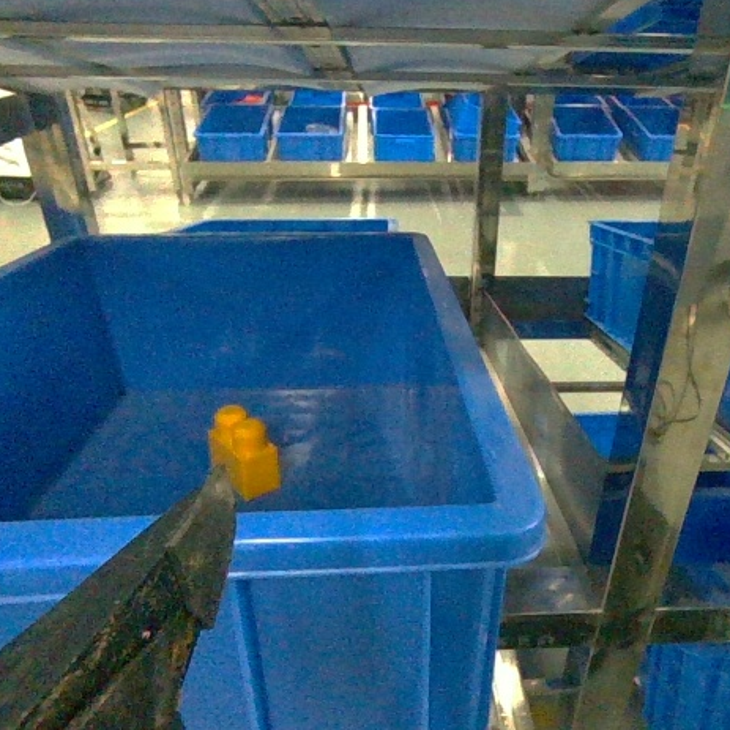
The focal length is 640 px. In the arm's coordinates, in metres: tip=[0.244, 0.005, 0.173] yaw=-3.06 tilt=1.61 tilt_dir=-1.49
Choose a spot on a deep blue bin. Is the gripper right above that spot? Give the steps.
Deep blue bin: at (391, 532)
Where the gripper would land: below the picture
Gap right in the picture ≈ -0.021 m
Gap up in the picture ≈ 0.079 m
Picture right, in the arm's axes = (cos(yaw), sin(yaw)) = (cos(-3.06), sin(-3.06)) = (-0.997, -0.082)
Picture up, in the arm's axes = (-sin(yaw), cos(yaw)) = (0.082, -0.997)
Move = gap right × picture right + gap up × picture up = -0.021 × (-0.997, -0.082) + 0.079 × (0.082, -0.997) = (0.027, -0.077) m
Goal = tip + move = (0.244, 0.005) + (0.027, -0.077) = (0.271, -0.072) m
Distance to move = √(0.027² + (-0.077)²) = 0.082 m
Lined up (within 0.02 m)? 0.082 ≥ 0.02, so no
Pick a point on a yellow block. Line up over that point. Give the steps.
Yellow block: at (243, 451)
Where the gripper would land: below the picture
Gap right in the picture ≈ -0.152 m
Gap up in the picture ≈ 0.327 m
Picture right, in the arm's axes = (cos(yaw), sin(yaw)) = (cos(-3.06), sin(-3.06)) = (-0.997, -0.082)
Picture up, in the arm's axes = (-sin(yaw), cos(yaw)) = (0.082, -0.997)
Move = gap right × picture right + gap up × picture up = -0.152 × (-0.997, -0.082) + 0.327 × (0.082, -0.997) = (0.178, -0.314) m
Goal = tip + move = (0.244, 0.005) + (0.178, -0.314) = (0.422, -0.309) m
Distance to move = √(0.178² + (-0.314)²) = 0.361 m
Lined up before the move (within 0.02 m)? 0.361 ≥ 0.02, so no
